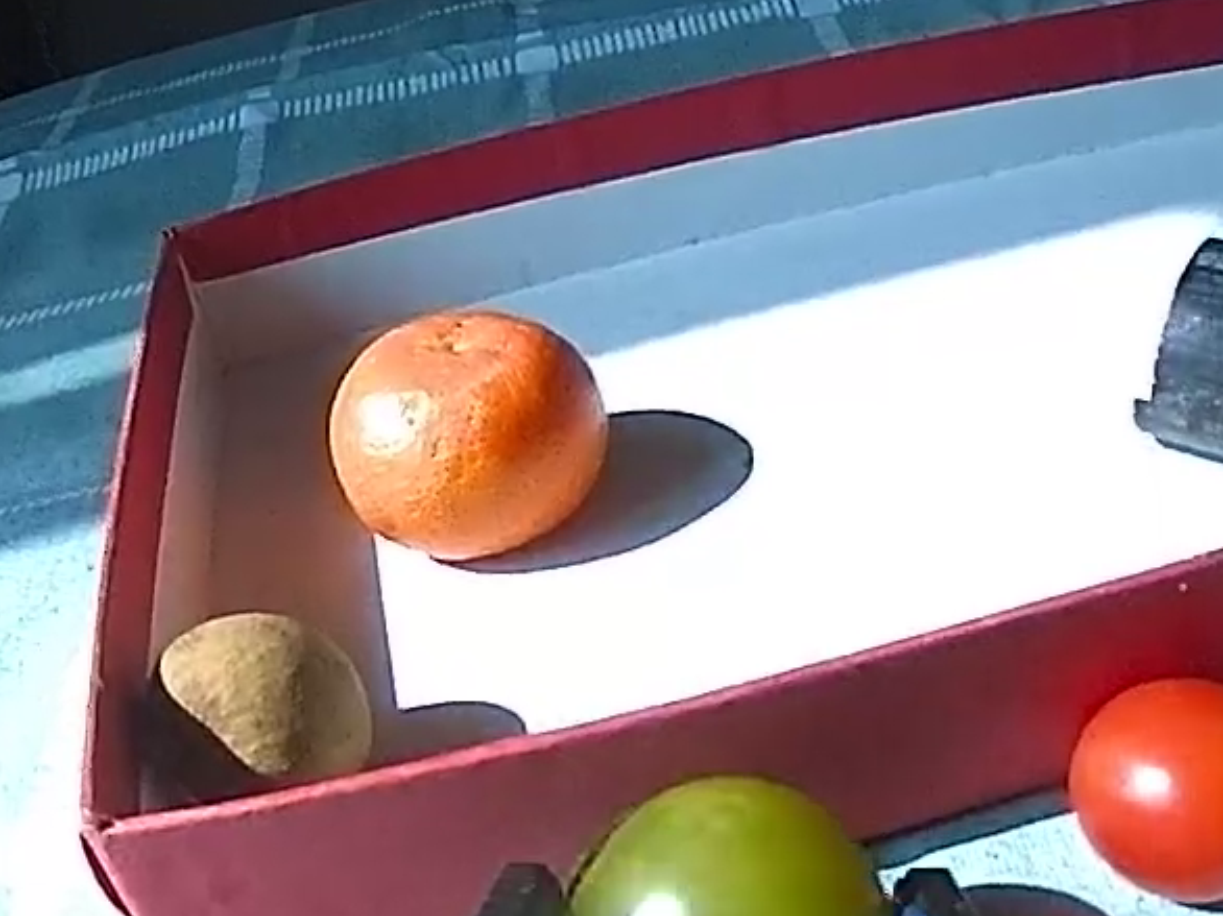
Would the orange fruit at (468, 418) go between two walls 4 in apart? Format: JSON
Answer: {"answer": true}
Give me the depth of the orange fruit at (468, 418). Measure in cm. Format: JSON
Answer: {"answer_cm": 23.5}
